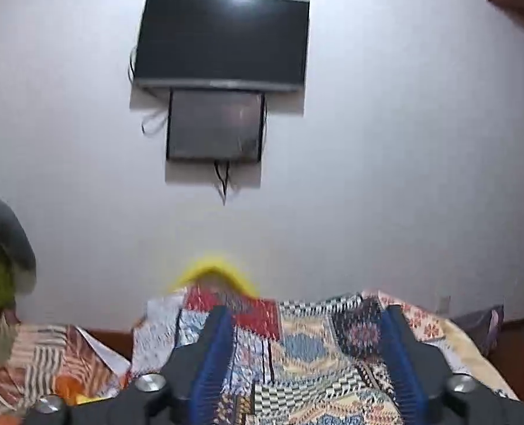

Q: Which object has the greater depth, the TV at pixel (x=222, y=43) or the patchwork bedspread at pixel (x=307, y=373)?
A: the TV
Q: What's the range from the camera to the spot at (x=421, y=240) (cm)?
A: ~167 cm
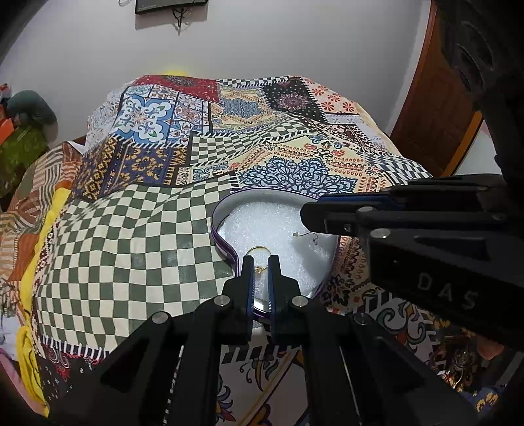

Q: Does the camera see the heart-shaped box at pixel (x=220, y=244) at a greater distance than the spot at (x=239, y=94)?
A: nope
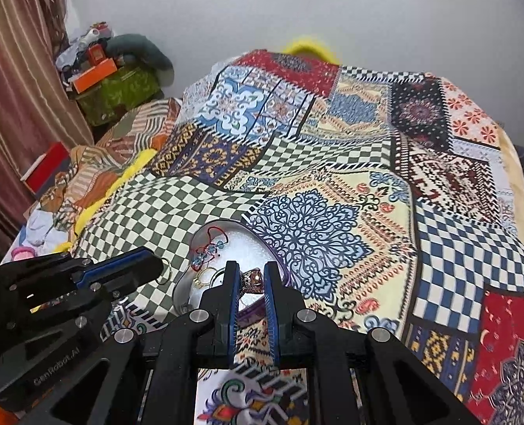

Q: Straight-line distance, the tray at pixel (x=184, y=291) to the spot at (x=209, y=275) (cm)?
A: ~3 cm
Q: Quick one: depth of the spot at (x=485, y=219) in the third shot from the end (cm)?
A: ~169 cm
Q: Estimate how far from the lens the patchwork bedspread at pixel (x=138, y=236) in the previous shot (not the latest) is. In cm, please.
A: ~16 cm
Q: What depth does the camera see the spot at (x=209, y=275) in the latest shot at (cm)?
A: ~21 cm
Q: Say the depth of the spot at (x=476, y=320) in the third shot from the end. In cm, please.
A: ~153 cm
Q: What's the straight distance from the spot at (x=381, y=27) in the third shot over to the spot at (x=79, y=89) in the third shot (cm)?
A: ~165 cm
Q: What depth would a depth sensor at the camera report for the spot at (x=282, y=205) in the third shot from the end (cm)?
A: ~158 cm
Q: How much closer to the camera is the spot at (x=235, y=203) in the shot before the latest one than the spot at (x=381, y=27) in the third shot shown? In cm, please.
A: 64 cm
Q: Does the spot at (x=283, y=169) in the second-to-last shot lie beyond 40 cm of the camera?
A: nope
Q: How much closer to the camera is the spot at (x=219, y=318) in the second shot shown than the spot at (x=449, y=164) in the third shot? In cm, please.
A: 26 cm
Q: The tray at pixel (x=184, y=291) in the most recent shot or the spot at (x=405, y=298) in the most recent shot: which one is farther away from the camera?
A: the tray at pixel (x=184, y=291) in the most recent shot
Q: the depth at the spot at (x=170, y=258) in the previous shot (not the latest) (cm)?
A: ~15 cm
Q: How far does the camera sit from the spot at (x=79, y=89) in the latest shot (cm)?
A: ~96 cm
